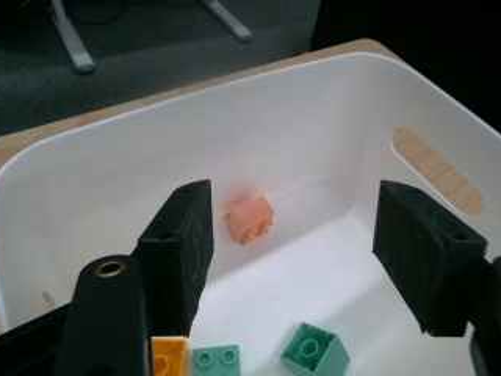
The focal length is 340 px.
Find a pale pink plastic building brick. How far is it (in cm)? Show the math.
Pixel: (251, 215)
Edge pixels: (230, 230), (272, 208)
Size in pixels = √((272 − 230)² + (230 − 208)²) = 47 px
Physical size ≈ 3.9 cm
Distance from the camera = focal length × physical size / size in pixels = 340 × 3.9 / 47 = 28.2 cm
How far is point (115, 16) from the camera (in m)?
1.66
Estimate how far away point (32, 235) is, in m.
0.16
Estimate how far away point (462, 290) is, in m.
0.07
